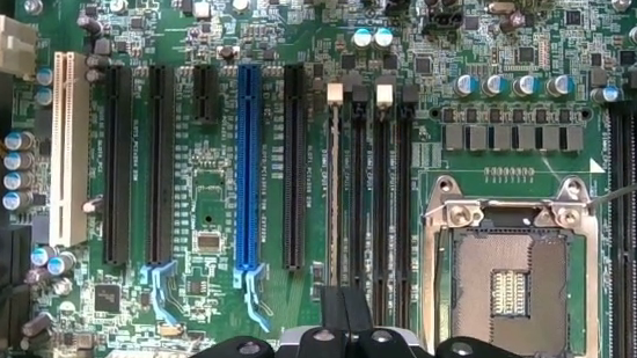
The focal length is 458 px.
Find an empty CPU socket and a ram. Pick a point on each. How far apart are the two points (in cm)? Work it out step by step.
Empty CPU socket: at (508, 277), depth: about 20.1 cm
Ram: at (335, 183), depth: about 20.4 cm
Difference in the image plane: about 8.7 cm
Depth difference = 20.4 - 20.1 = 0.3 cm
Straight-line distance = sqrt(difference in the image plane^2 + depth difference^2) = sqrt(8.7^2 + 0.3^2) = 8.7 cm
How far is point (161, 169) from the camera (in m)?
0.206
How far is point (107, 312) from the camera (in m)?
0.211
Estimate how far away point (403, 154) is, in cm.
20.5
